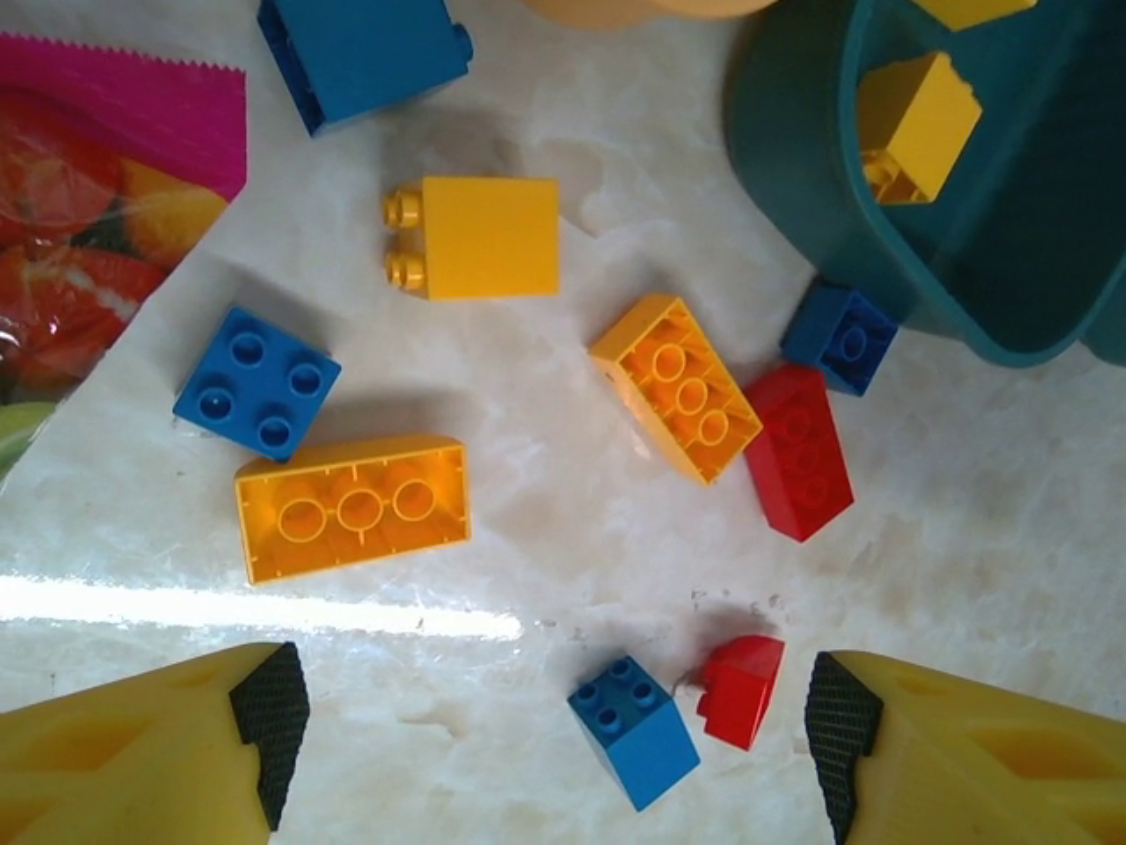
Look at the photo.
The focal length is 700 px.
**Question:** If you removed whichever of the orange-yellow brick located at <658, 360> or the blue brick located at <259, 386> is further right in the image, which would remain?
**Answer:** The blue brick

**Question:** To pan the camera from the blue brick located at <259, 386> toward the blue lego located at <630, 720>, which way should it not turn, right or left?
**Answer:** Left

**Question:** Were the photo printed and hung upside down on a wall, which of the blue lego located at <630, 720> or the orange-yellow brick located at <658, 360> would be seen nearer the floor?
**Answer:** The orange-yellow brick

